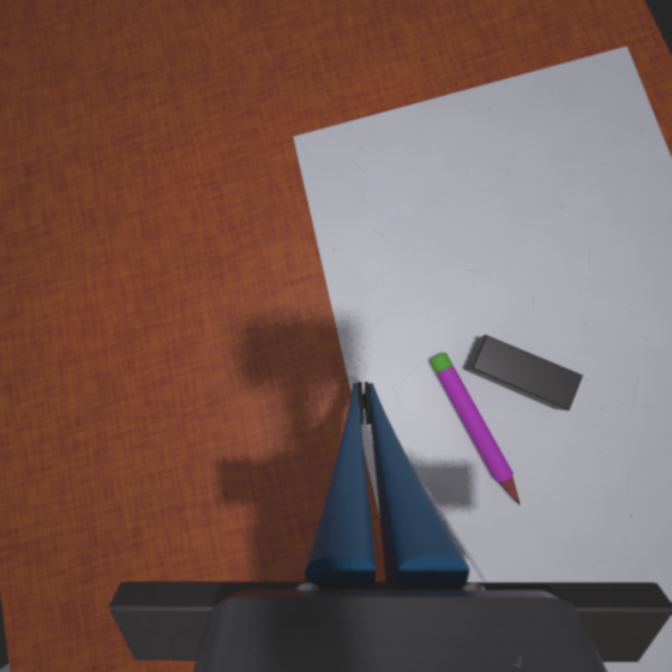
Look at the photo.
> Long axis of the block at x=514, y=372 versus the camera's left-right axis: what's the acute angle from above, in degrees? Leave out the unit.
25
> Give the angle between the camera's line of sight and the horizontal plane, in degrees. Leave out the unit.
80
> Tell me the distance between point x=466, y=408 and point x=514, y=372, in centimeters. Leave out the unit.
3.2
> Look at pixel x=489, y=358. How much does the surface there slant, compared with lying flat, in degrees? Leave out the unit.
0
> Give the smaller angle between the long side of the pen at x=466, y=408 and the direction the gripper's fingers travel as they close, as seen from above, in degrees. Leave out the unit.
64
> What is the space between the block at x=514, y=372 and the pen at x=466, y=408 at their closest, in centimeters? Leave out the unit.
0.5
